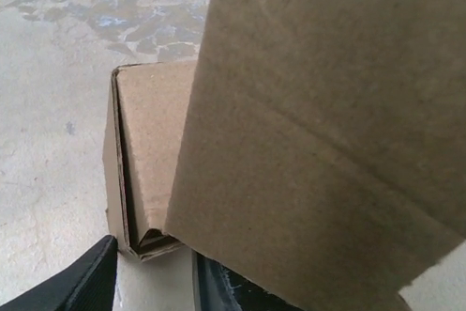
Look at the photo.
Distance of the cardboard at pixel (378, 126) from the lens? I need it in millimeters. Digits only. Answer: 58
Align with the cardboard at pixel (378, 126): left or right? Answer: right
